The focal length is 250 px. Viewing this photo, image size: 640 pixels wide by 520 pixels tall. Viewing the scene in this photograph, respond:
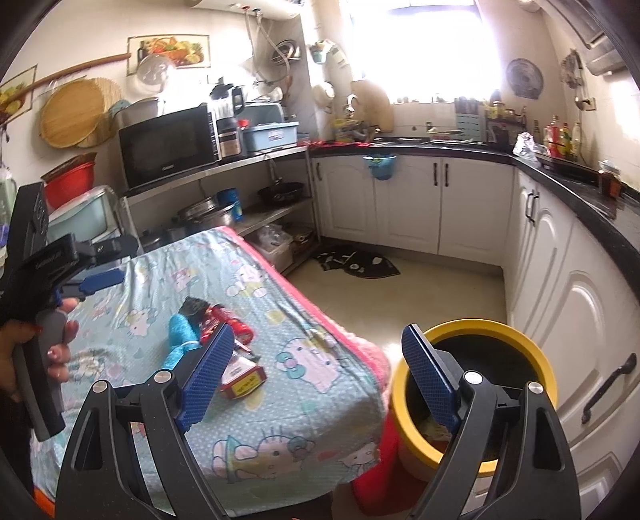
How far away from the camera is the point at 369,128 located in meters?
1.619

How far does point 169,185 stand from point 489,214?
1549 mm

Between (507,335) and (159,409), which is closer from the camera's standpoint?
(159,409)

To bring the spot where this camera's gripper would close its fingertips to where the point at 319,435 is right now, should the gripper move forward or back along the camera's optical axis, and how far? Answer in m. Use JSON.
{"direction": "forward", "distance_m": 0.087}

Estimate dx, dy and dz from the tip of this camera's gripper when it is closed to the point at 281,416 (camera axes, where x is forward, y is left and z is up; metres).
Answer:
(0.102, 0.041, -0.133)

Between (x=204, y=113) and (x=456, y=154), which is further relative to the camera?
(x=456, y=154)

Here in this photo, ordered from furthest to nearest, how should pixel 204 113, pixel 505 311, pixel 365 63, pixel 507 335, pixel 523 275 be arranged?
pixel 365 63, pixel 505 311, pixel 204 113, pixel 523 275, pixel 507 335

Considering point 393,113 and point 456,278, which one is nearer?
point 456,278

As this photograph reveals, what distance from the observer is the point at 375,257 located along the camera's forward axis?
5.258 ft

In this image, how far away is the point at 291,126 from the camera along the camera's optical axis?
4.601ft

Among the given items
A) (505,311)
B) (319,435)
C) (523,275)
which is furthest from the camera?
(505,311)

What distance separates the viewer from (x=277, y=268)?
1.431 metres

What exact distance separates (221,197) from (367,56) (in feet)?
5.484

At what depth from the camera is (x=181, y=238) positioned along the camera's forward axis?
1146 mm

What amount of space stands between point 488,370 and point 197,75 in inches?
74.54

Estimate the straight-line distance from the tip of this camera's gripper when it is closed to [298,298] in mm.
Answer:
299

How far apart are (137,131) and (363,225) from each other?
1399 millimetres

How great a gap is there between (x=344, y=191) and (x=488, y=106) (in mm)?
1237

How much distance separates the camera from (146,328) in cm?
37.9

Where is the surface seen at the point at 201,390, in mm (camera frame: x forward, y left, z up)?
(76, 44, -48)

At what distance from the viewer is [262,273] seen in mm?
503

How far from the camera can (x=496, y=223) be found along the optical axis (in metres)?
1.065

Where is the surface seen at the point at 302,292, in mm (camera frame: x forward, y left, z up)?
(1412, 89, -173)

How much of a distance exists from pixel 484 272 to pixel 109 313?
1.719 metres

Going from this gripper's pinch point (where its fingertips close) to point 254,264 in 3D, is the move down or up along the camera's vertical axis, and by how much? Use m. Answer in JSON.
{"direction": "up", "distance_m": 0.033}

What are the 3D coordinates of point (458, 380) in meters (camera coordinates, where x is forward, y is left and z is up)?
(0.071, -0.051, -0.043)

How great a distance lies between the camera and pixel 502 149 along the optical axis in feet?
3.567
